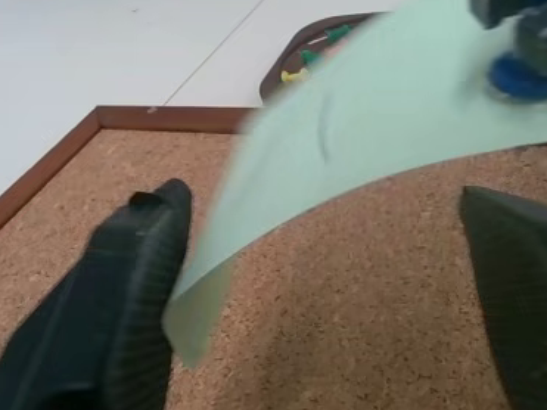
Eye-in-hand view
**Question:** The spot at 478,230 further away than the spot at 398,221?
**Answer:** No.

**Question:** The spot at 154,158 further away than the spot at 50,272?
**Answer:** Yes.

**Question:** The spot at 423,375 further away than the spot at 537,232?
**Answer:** Yes.

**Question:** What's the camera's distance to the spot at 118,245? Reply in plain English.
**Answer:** That's 7.7cm.

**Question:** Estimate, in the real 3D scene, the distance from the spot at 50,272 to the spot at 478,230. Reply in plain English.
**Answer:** Estimated: 16.9cm.

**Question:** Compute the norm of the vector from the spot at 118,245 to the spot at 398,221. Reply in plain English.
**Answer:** About 12.6cm, straight-line.

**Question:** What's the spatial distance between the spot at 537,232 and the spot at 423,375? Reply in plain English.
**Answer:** They're about 7.8cm apart.

